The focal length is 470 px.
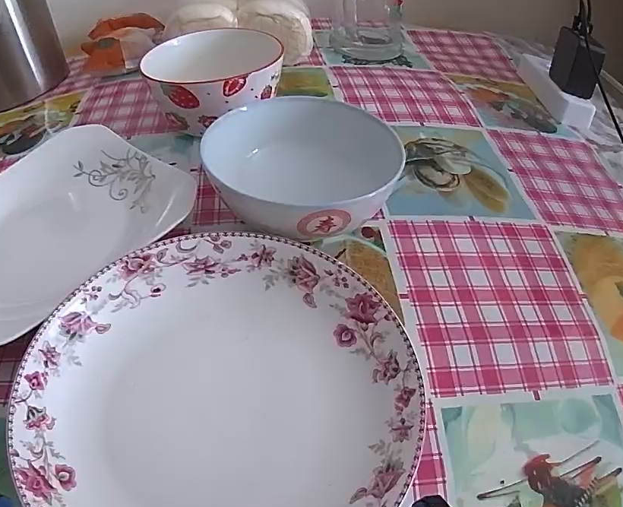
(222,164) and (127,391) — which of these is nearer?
(127,391)

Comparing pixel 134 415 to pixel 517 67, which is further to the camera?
pixel 517 67

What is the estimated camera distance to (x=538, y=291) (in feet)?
0.88

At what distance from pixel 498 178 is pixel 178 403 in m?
0.28

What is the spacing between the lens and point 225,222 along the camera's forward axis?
0.952 ft

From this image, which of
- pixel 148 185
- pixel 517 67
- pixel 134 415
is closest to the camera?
pixel 134 415

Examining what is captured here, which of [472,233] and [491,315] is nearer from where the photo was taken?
[491,315]

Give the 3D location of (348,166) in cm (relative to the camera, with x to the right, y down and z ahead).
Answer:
(2.4, -5.4, 29.0)

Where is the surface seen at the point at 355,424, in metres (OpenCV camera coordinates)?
(0.021, 0.073, 0.193)

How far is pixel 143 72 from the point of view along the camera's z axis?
1.060 ft

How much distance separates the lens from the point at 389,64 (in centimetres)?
49.2

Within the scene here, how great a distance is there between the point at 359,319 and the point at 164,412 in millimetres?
101

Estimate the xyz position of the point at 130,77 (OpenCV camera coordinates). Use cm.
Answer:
(-18.3, -20.1, 45.9)

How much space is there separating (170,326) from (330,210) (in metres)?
0.10

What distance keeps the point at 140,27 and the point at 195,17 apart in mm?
142

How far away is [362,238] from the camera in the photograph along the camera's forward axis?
287mm

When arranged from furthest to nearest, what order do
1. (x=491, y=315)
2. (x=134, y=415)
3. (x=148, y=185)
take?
(x=148, y=185)
(x=491, y=315)
(x=134, y=415)

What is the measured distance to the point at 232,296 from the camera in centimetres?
23.9

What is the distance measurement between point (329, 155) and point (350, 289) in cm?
10.9

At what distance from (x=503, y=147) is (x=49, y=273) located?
1.197 ft

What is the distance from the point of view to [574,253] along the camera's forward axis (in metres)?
0.29

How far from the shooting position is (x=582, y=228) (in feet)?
1.03

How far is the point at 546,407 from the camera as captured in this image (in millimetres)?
213
